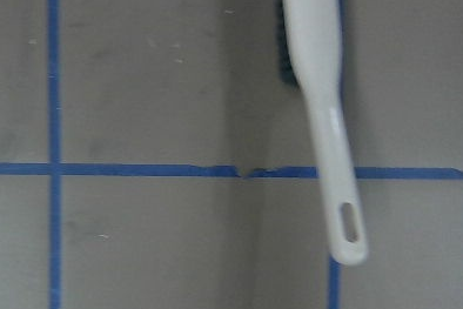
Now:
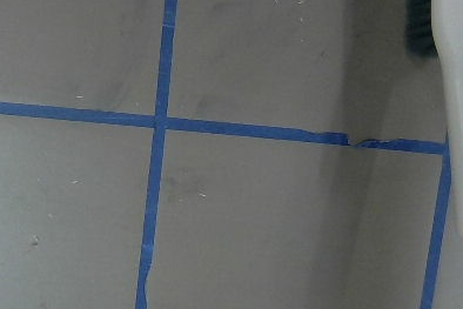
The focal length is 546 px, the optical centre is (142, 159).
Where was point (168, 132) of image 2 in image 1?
[64, 177]
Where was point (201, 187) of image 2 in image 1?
[100, 228]
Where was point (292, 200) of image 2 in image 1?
[189, 233]
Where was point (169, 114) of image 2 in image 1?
[64, 160]
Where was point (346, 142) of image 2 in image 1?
[235, 174]
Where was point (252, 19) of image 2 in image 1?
[132, 64]
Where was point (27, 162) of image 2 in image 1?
out of view
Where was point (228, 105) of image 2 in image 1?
[118, 147]
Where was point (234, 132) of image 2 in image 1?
[126, 172]
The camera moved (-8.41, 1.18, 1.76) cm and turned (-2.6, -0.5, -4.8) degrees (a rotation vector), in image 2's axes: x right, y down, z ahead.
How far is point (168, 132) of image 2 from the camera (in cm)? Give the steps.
Same point in image 1: (64, 177)
Lens distortion: small
With the camera's turn undone = (64, 177) rotated by (2.6, 0.5, 4.8) degrees = (69, 146)
Disparity in x = 69 - 168 = -99 px
Pixels from centre = 69 - 142 = -73 px
Depth = (focal length · move right - pixels from centre · move ahead) / disparity = (546 · (-8.41) - (-73) · 1.76) / (-99) = (-4591.86 - (-128.48)) / (-99) = -4463.38 / (-99) = 45.1 cm
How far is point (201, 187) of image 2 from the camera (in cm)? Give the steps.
Same point in image 1: (100, 228)
Lens distortion: small
With the camera's turn undone = (100, 228) rotated by (2.6, 0.5, 4.8) degrees = (100, 199)
Disparity in x = 100 - 201 = -101 px
Pixels from centre = 100 - 142 = -42 px
Depth = (focal length · move right - pixels from centre · move ahead) / disparity = (546 · (-8.41) - (-42) · 1.76) / (-101) = (-4591.86 - (-73.92)) / (-101) = -4517.94 / (-101) = 44.7 cm
